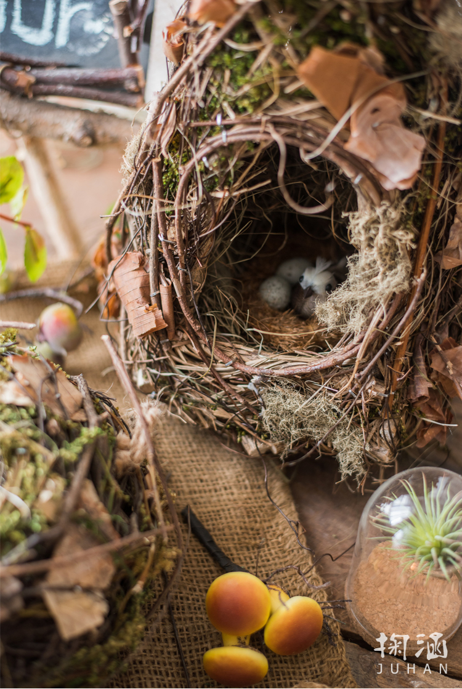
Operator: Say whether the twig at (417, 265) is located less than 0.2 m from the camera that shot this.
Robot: no
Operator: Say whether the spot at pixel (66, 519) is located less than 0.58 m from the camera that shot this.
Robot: yes
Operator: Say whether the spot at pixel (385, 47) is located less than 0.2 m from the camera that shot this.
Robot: no
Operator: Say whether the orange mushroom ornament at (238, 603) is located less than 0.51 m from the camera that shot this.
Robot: yes
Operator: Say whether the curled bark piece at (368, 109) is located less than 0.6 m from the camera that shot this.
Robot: yes
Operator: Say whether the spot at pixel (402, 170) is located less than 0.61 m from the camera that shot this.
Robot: yes
